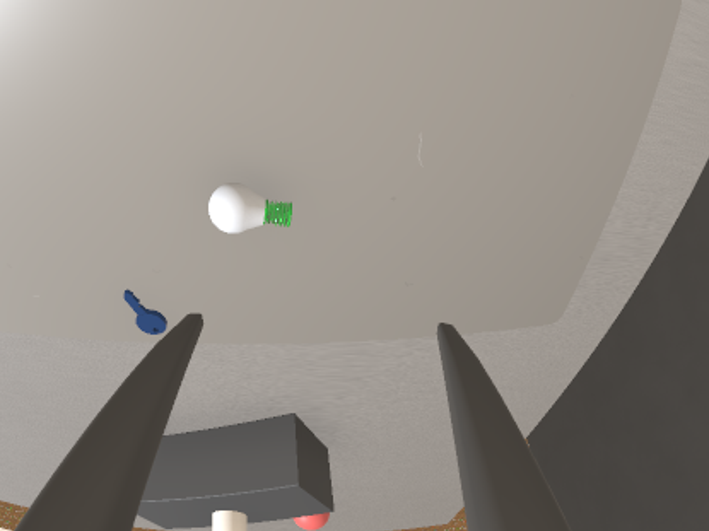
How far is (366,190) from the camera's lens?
8.91 inches

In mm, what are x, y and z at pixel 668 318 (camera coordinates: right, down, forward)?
(357, 72, 474)

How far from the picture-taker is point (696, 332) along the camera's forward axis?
43.0 centimetres

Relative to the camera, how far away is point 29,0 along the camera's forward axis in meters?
0.144

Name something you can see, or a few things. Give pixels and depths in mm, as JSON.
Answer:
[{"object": "box", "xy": [238, 473], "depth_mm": 333}, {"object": "bulb", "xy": [245, 209], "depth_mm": 203}, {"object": "key", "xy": [146, 316], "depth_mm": 267}]

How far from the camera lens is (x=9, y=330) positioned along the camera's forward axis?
27.4 cm

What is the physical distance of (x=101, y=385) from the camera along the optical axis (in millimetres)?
320

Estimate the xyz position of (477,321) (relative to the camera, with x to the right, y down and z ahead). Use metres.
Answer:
(0.079, 0.038, 0.306)

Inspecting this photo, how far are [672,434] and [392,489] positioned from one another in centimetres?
32.4

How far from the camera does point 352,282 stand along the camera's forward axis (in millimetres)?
268

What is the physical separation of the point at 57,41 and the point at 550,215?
0.846 feet

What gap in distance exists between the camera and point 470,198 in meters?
0.237

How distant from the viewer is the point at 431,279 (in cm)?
27.3
